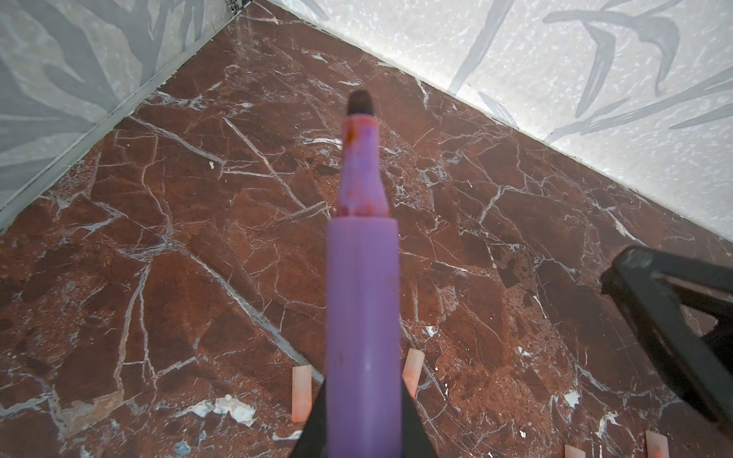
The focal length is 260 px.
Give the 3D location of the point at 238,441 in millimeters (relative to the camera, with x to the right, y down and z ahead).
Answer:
(-95, 149, 192)

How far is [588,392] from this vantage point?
0.287 meters

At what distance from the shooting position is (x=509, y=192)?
38.1 centimetres

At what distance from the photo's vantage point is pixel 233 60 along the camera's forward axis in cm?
33.7

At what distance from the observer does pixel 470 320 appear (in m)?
0.282

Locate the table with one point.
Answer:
(159, 278)

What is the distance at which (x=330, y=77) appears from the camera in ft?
1.229

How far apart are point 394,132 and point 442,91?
14.5 centimetres

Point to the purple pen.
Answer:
[363, 293]

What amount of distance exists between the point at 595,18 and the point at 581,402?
1.479 feet

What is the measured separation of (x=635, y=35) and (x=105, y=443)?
681 mm

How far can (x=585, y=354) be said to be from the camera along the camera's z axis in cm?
30.5

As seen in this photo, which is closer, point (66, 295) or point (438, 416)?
point (438, 416)

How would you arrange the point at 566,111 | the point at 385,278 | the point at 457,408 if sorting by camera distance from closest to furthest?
the point at 385,278 → the point at 457,408 → the point at 566,111

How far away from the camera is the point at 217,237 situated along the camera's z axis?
24.5cm

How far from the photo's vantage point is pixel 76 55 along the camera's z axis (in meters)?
0.263

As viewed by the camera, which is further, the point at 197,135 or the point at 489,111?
the point at 489,111

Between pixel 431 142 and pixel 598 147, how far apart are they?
34.5 centimetres

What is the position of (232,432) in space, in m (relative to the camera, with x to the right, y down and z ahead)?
(-0.100, 0.144, 0.193)
